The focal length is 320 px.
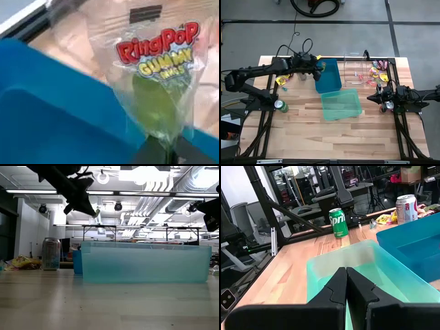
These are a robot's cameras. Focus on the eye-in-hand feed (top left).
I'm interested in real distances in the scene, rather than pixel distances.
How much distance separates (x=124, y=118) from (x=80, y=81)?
0.06 metres

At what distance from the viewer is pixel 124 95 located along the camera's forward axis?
11.6 centimetres

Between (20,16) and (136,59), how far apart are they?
0.34m

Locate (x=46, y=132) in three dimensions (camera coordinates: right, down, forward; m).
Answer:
(-0.065, 0.053, 0.337)

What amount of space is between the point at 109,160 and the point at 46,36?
0.18m

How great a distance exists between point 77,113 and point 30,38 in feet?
0.39

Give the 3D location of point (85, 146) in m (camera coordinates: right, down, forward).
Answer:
(-0.024, 0.068, 0.335)

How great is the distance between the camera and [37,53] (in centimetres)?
31.8

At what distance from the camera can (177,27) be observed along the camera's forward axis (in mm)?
108

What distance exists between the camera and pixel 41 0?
441 mm

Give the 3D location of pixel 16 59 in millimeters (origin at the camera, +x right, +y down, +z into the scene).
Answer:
(-93, -22, 335)

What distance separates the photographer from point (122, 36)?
0.371 ft

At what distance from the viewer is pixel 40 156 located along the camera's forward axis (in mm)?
322

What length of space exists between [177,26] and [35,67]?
246 mm

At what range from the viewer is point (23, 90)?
35.9cm

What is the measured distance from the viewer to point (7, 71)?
0.34 meters

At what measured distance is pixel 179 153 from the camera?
8.6cm
